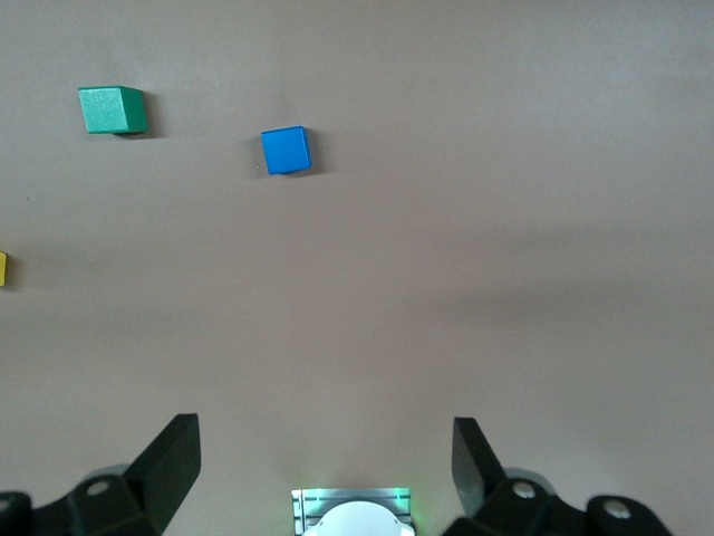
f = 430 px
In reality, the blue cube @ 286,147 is 52 mm wide.
